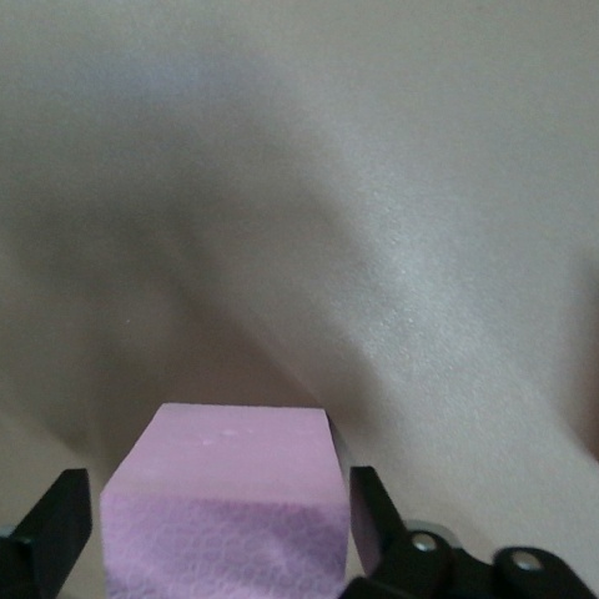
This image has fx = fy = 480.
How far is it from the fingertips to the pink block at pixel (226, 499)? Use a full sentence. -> The gap between the jaw tips and the pink block at pixel (226, 499) is about 5.7 cm.
